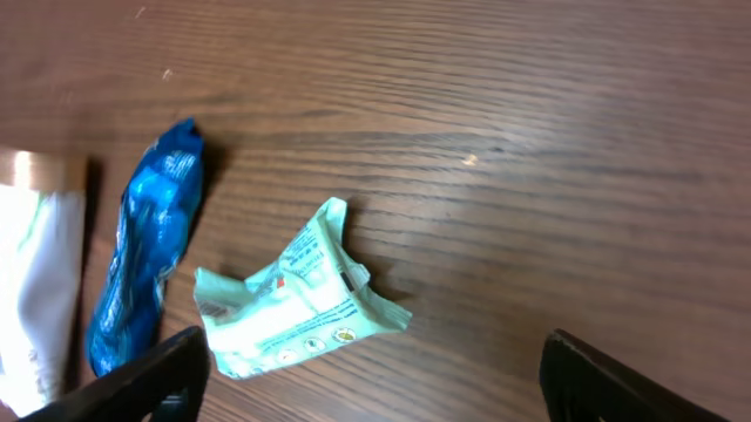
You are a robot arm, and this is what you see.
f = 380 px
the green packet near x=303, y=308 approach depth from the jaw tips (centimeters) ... 8.1
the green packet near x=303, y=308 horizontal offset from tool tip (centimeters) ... left by 3.5
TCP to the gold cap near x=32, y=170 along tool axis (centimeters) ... 16.5
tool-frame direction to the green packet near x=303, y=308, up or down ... down
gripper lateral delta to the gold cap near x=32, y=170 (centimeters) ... left by 22.7
